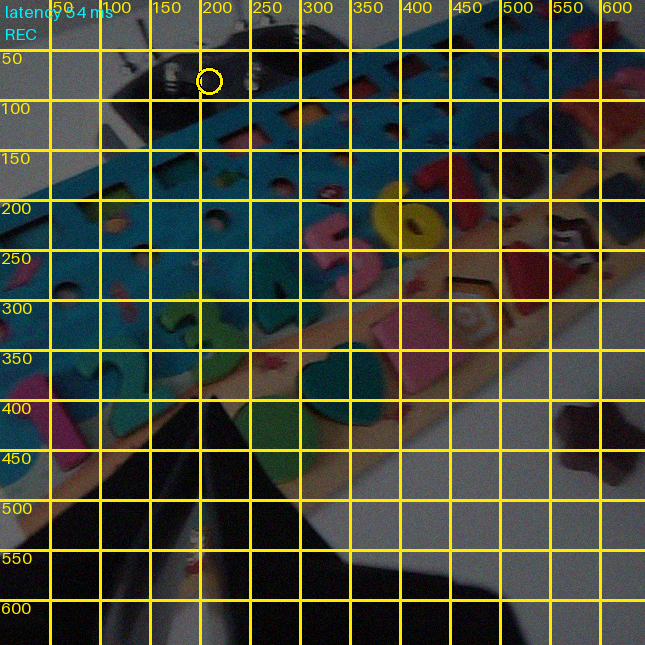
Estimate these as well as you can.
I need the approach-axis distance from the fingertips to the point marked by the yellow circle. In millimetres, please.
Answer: 264 millimetres
